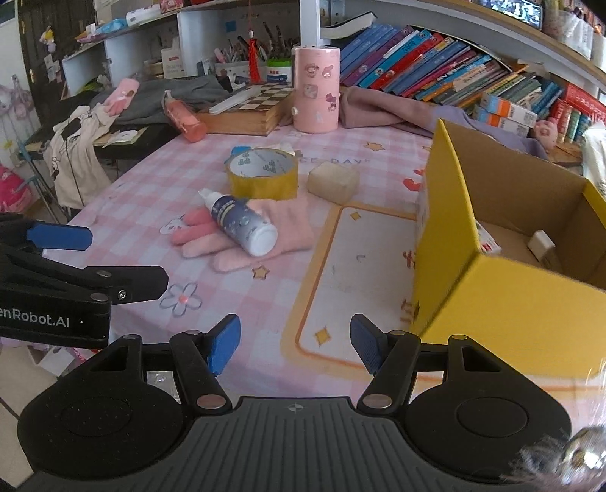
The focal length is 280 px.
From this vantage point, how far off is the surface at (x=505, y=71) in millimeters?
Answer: 417
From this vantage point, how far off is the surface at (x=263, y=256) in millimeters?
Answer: 260
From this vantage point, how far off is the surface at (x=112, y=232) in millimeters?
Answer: 298
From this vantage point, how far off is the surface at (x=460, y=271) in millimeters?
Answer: 126
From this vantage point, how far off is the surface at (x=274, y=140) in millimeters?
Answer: 452
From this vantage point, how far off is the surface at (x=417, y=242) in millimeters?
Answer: 269
